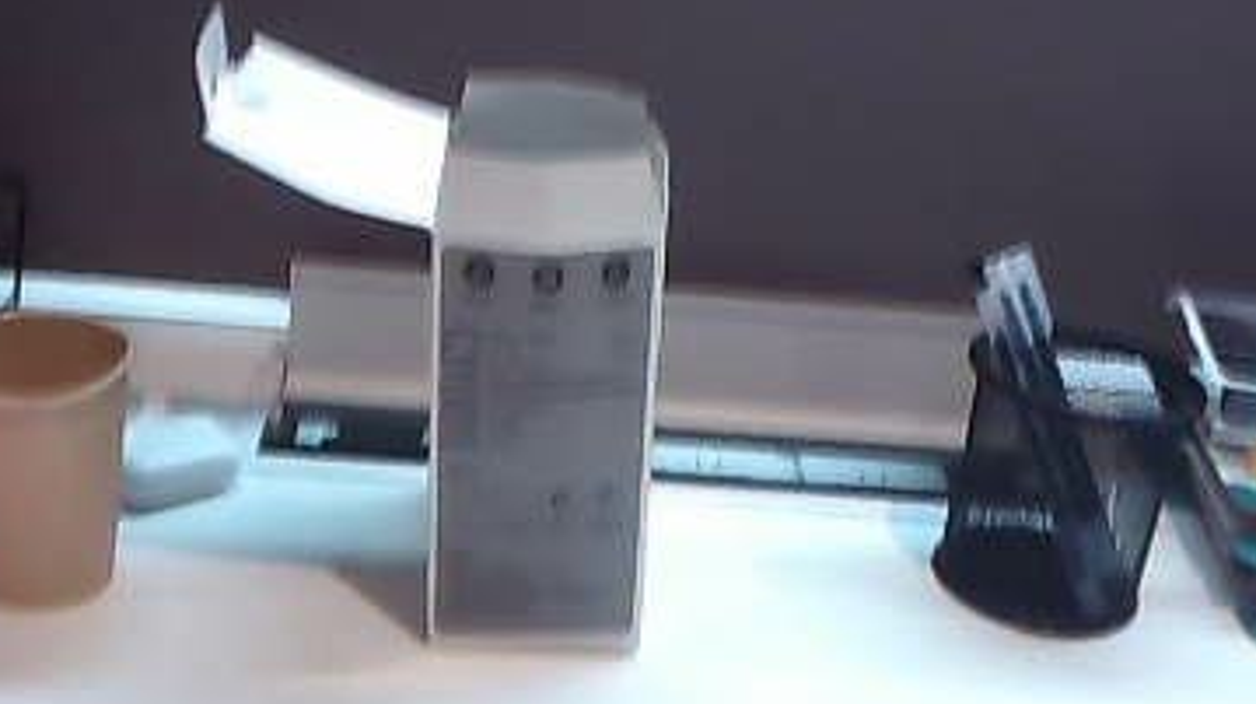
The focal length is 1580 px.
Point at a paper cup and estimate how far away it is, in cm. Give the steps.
Position in the image: (43, 460)
Endpoints: (9, 602), (30, 309)
Size in the image = √((30 - 9)² + (602 - 309)²) = 294 px
Real size ≈ 11.0 cm
Depth = focal length × real size / size in the image = 1580 × 11.0 / 294 = 59.1 cm
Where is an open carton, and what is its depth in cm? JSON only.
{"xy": [547, 359], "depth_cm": 53.9}
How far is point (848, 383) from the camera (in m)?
0.806
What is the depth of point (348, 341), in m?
0.795
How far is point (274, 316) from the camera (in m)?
0.819
